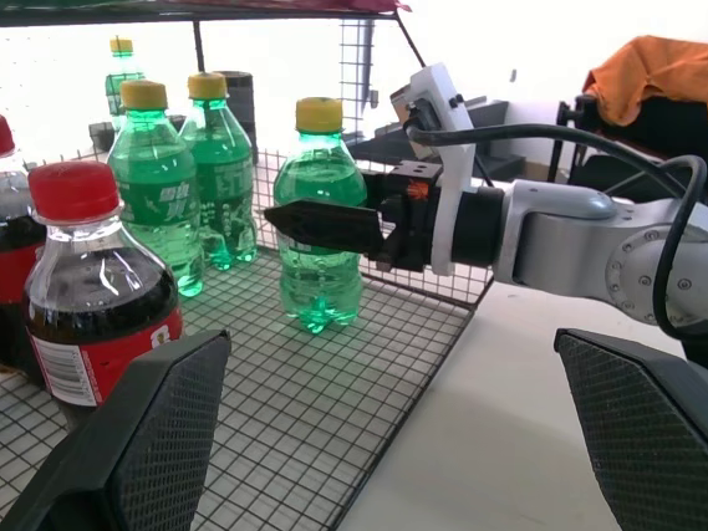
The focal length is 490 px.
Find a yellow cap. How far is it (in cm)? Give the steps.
Position in the image: (320, 116)
Edge pixels: (296, 115), (341, 115)
Span in the image = 341 − 296 = 45 px
True span ≈ 2.6 cm
Distance from the camera = focal length × true span / span in the image = 490 × 2.6 / 45 = 28.3 cm
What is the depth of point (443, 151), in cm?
26.0
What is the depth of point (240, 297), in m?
0.406
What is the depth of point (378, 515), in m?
0.241
